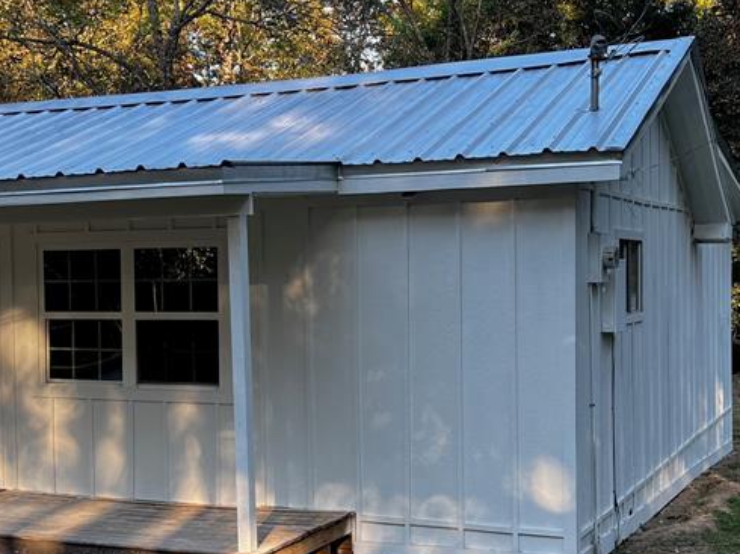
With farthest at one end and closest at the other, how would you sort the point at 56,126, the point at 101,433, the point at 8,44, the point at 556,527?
1. the point at 8,44
2. the point at 56,126
3. the point at 101,433
4. the point at 556,527

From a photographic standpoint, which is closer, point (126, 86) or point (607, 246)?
point (607, 246)

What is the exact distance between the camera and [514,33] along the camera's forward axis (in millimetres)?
20202

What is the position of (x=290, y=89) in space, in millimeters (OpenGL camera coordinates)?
(-680, 1591, -8721)

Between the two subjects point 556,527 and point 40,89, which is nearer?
point 556,527

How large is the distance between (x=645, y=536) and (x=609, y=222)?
228 cm

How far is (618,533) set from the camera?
6768mm

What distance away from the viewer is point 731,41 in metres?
19.4

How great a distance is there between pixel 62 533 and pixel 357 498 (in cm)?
189

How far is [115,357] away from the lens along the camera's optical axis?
7.32 meters

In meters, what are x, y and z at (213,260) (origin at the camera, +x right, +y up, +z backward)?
(-1.08, 0.11, -6.98)

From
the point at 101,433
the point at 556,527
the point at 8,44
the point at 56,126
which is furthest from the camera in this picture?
the point at 8,44

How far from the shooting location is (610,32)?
1986 cm

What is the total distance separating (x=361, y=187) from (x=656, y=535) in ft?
10.9

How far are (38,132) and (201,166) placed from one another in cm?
394

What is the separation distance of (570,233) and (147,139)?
359 cm

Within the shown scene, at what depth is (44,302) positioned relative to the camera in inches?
297

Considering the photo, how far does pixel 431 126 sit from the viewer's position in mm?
6820

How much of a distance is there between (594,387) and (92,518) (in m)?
3.44

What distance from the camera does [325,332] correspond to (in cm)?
663

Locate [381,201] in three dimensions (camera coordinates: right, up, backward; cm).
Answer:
(7, 48, -647)

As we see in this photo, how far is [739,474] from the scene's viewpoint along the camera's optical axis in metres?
9.68

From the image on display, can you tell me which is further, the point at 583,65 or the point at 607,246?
the point at 583,65
